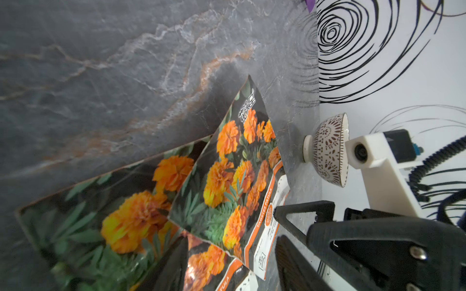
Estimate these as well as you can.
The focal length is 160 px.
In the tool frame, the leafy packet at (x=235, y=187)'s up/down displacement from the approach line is 0.01 meters up.
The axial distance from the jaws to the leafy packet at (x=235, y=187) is 0.03 meters.
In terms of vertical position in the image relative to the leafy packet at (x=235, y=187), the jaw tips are further down.
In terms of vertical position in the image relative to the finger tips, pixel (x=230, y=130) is further up.
